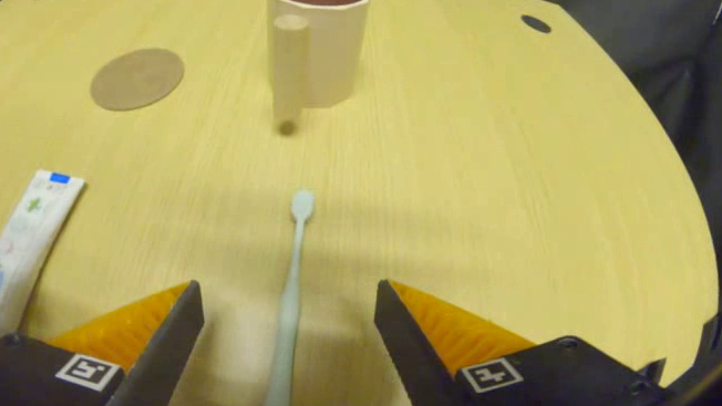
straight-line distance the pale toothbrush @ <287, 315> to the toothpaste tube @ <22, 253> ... 7.1 inches
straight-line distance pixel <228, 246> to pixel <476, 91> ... 10.9 inches
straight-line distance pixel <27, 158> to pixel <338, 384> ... 12.0 inches
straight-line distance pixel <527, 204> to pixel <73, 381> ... 11.6 inches
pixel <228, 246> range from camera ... 8.4 inches
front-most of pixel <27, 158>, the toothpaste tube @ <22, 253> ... The toothpaste tube @ <22, 253>
